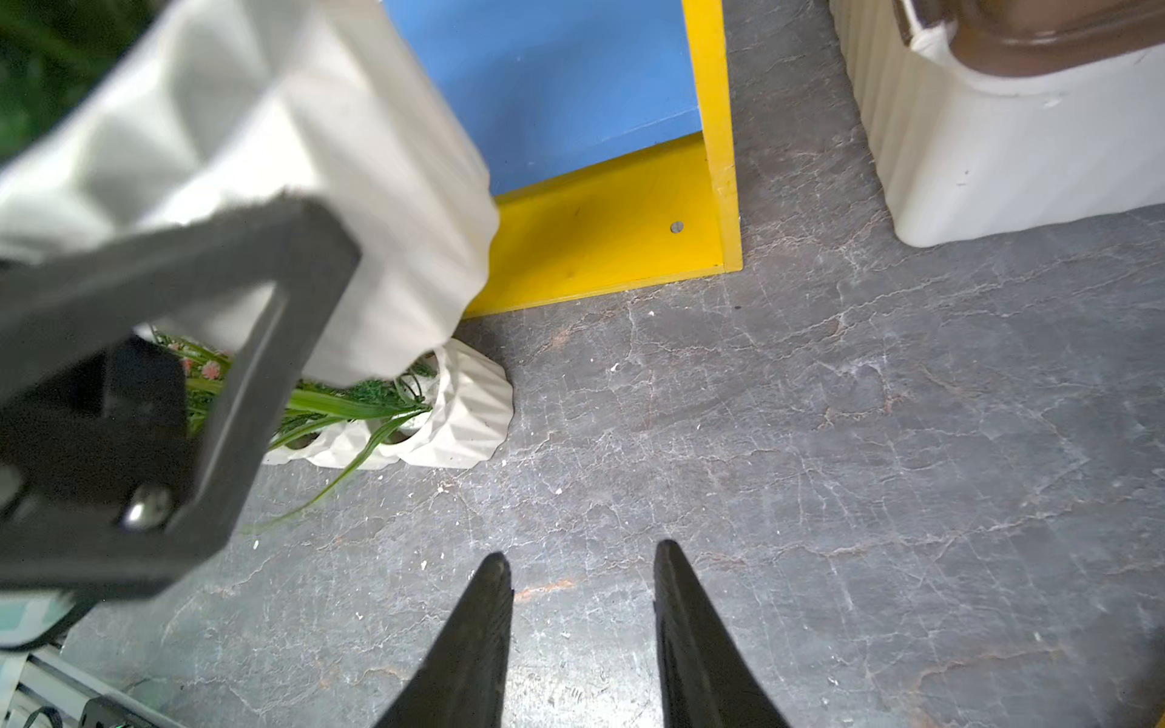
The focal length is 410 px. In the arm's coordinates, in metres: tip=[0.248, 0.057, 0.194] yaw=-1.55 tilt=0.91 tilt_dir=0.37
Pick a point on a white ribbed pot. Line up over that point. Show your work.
White ribbed pot: at (283, 125)
Going straight down, the gripper lands at: (693, 547)
Error right in the image ≈ -0.030 m
Error up in the image ≈ 0.077 m
Image right, in the arm's axes = (cos(yaw), sin(yaw)) = (cos(-1.55), sin(-1.55)) = (0.021, -1.000)
Image up, in the arm's axes = (-sin(yaw), cos(yaw)) = (1.000, 0.021)
Move = error right × image right + error up × image up = -0.030 × (0.021, -1.000) + 0.077 × (1.000, 0.021) = (0.076, 0.032) m
Goal = tip + move = (0.248, 0.057) + (0.076, 0.032) = (0.324, 0.089) m
Distance to move = √(0.076² + 0.032²) = 0.082 m
Already lined up (within 0.02 m)? 0.082 ≥ 0.02, so no
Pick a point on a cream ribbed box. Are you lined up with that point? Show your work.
Cream ribbed box: at (1008, 145)
Going straight down, the gripper lands at: (693, 547)
Error right in the image ≈ 0.153 m
Error up in the image ≈ 0.147 m
Image right, in the arm's axes = (cos(yaw), sin(yaw)) = (cos(-1.55), sin(-1.55)) = (0.021, -1.000)
Image up, in the arm's axes = (-sin(yaw), cos(yaw)) = (1.000, 0.021)
Move = error right × image right + error up × image up = 0.153 × (0.021, -1.000) + 0.147 × (1.000, 0.021) = (0.150, -0.150) m
Goal = tip + move = (0.248, 0.057) + (0.150, -0.150) = (0.398, -0.093) m
Distance to move = √(0.150² + (-0.150)²) = 0.212 m
Lined up (within 0.02 m)? 0.212 ≥ 0.02, so no
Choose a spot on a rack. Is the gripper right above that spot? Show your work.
Rack: at (605, 233)
Going straight down, the gripper lands at: (693, 547)
Error right in the image ≈ -0.046 m
Error up in the image ≈ 0.220 m
Image right, in the arm's axes = (cos(yaw), sin(yaw)) = (cos(-1.55), sin(-1.55)) = (0.021, -1.000)
Image up, in the arm's axes = (-sin(yaw), cos(yaw)) = (1.000, 0.021)
Move = error right × image right + error up × image up = -0.046 × (0.021, -1.000) + 0.220 × (1.000, 0.021) = (0.219, 0.051) m
Goal = tip + move = (0.248, 0.057) + (0.219, 0.051) = (0.467, 0.108) m
Distance to move = √(0.219² + 0.051²) = 0.225 m
Lined up (within 0.02 m)? 0.225 ≥ 0.02, so no
